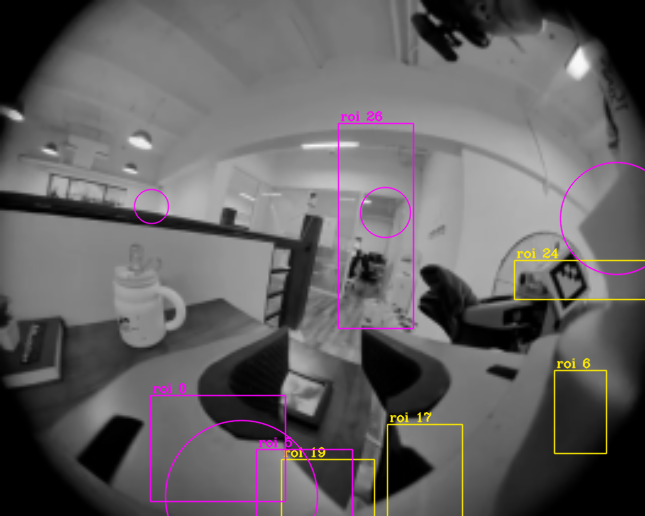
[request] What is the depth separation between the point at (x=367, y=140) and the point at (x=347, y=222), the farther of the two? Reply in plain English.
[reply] The point at (x=347, y=222) is 6.6 ft farther back.
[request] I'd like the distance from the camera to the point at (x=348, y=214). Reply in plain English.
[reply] It's about 10.9 ft away.
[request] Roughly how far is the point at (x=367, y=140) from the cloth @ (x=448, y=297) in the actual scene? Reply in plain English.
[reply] I'd say 5.5 ft.
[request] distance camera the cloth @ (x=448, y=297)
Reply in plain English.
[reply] The cloth @ (x=448, y=297) sits about 0.6 ft away.
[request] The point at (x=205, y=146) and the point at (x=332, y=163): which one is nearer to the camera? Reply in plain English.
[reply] The point at (x=205, y=146).
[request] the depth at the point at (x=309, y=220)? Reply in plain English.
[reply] Roughly 4.6 ft.
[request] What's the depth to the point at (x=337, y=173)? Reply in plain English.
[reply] Approximately 10.8 ft.
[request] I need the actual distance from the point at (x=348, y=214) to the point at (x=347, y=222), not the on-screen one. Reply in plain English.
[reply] It comes to 0.6 ft.
